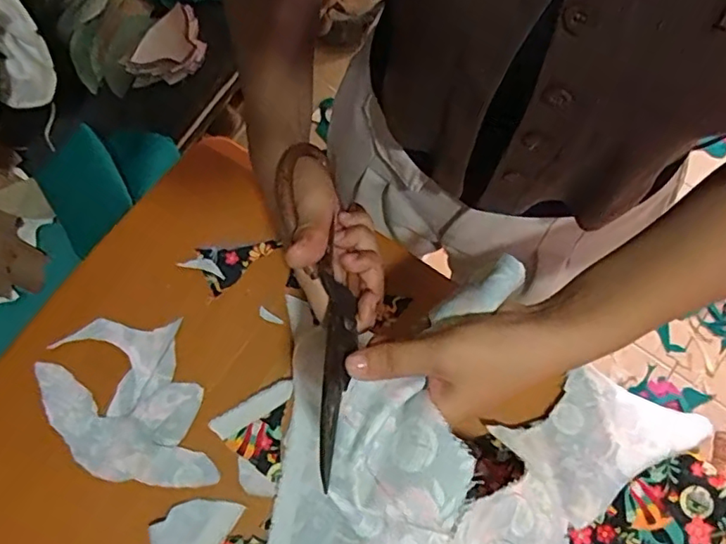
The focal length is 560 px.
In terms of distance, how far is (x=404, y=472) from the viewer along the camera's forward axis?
0.29 m

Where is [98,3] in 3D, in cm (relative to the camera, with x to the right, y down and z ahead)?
(-29.9, -30.3, 63.8)

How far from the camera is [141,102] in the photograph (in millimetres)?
661

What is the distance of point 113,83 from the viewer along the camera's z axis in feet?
2.21

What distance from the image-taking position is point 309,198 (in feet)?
1.01

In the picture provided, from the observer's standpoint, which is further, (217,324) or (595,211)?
(217,324)

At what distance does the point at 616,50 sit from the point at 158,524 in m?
0.49

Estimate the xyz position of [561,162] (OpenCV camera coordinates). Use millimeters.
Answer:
(109, -60, 310)

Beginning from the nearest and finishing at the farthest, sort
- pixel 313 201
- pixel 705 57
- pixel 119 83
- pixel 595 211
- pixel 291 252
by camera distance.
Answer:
pixel 705 57 → pixel 291 252 → pixel 313 201 → pixel 595 211 → pixel 119 83

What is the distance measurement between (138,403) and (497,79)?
1.364ft

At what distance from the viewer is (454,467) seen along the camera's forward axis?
0.28 metres

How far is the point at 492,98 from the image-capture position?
0.952 ft

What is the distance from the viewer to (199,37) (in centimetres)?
68.4

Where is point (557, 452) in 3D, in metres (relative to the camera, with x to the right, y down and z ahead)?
(0.165, 0.153, 0.478)

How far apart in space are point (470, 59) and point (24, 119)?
1.906 feet

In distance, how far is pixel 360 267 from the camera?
35.6 centimetres

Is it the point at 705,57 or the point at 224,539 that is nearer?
the point at 705,57

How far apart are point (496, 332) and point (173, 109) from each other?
0.53 metres

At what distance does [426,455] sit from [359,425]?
0.123ft

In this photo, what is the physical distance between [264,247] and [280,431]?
0.17m

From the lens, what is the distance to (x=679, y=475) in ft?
1.62

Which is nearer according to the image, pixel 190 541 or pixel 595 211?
pixel 595 211

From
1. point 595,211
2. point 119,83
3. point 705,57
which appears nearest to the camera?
point 705,57
